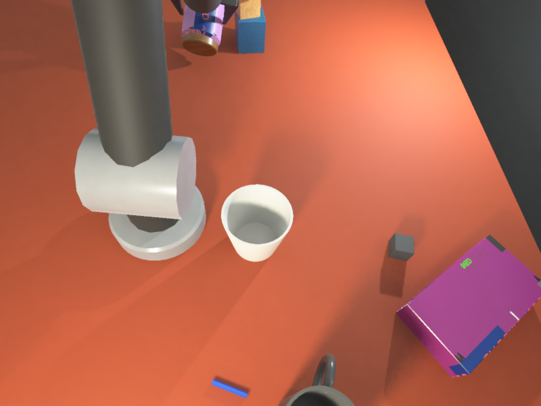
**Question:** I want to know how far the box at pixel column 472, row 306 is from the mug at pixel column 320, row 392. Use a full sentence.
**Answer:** The Euclidean distance from the box at pixel column 472, row 306 to the mug at pixel column 320, row 392 measures 23.2 cm.

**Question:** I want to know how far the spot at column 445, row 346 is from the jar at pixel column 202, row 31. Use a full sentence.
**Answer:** The Euclidean distance from the spot at column 445, row 346 to the jar at pixel column 202, row 31 measures 63.0 cm.

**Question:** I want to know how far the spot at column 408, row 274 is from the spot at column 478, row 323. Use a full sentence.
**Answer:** The Euclidean distance from the spot at column 408, row 274 to the spot at column 478, row 323 measures 10.1 cm.

